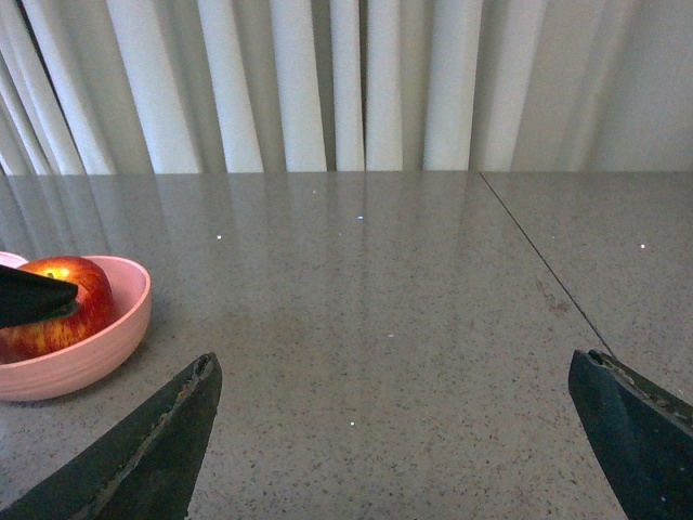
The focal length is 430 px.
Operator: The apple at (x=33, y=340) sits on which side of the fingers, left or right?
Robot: left
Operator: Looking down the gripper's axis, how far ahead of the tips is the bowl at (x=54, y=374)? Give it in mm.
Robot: 114 mm
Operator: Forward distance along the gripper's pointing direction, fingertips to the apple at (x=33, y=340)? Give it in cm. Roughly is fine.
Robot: 14 cm
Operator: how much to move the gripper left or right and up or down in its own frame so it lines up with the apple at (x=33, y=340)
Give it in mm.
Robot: left: 212 mm and down: 112 mm
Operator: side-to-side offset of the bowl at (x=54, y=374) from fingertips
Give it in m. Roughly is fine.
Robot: left: 0.19 m
